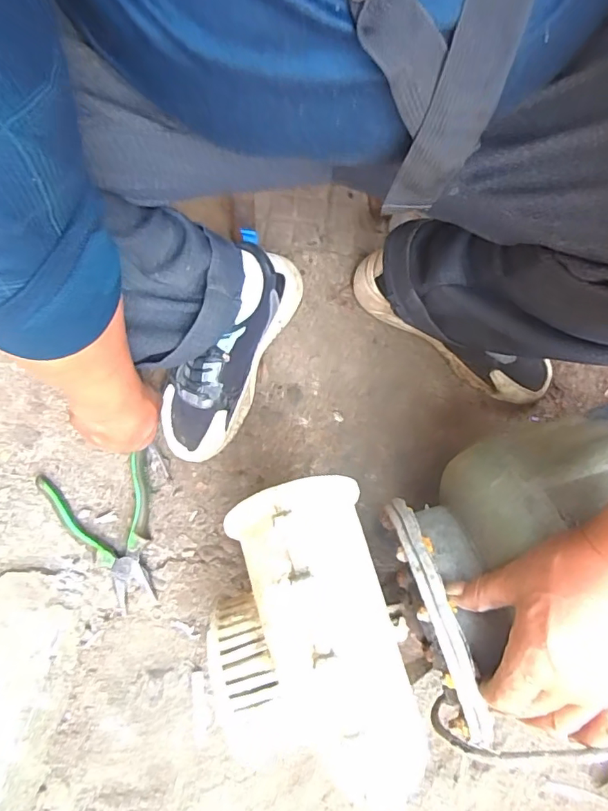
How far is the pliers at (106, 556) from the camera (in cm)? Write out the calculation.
Edge pixels: (39, 475), (156, 603)
Real span across the view: about 20.1 cm
Span in pixels = sqrt((156 - 39)^2 + (603 - 475)^2) = 173 px
Focal length: about 500 px
Depth = focal length * real span / span in pixels = 500 * 20.1 / 173 = 58.1 cm
